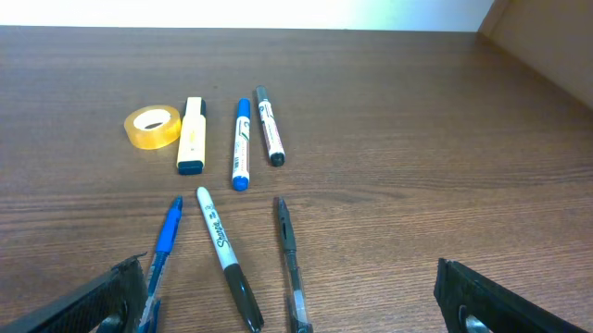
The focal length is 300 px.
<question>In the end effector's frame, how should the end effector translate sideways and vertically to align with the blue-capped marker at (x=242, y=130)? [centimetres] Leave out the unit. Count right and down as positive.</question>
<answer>-5.8, 3.1</answer>
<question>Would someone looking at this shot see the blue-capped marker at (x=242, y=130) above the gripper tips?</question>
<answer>yes</answer>
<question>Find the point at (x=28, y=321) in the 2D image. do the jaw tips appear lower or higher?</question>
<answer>higher</answer>
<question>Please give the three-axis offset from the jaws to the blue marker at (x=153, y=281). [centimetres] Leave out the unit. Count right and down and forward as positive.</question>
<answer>-10.3, 9.7, 9.1</answer>
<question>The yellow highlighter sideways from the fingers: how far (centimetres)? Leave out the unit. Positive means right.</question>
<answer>-10.7</answer>
